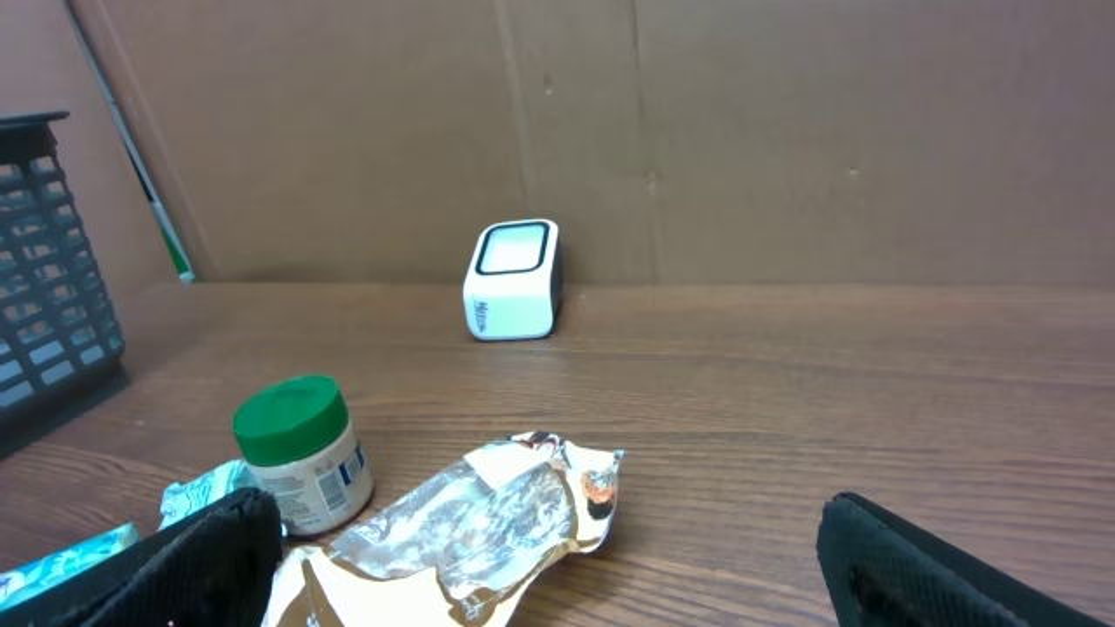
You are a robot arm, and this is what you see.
If the two objects were slid sideways until they lined up along the camera's line of sight, which would be blocked from view, the green-lidded jar or the white barcode scanner? Return JSON.
Answer: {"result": "the white barcode scanner"}
Cropping slivers off the image's upper edge, which object is lost sooner, the green-lidded jar or the white barcode scanner? Return JSON.
Answer: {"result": "the white barcode scanner"}
If columns are counted from the image's right edge, is the white barcode scanner's column number minus the green-lidded jar's positive or negative? Return JSON.
Answer: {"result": "negative"}
Would pulling the green-lidded jar to the left bring it closer to the centre of the photo? Return JSON.
Answer: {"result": "no"}
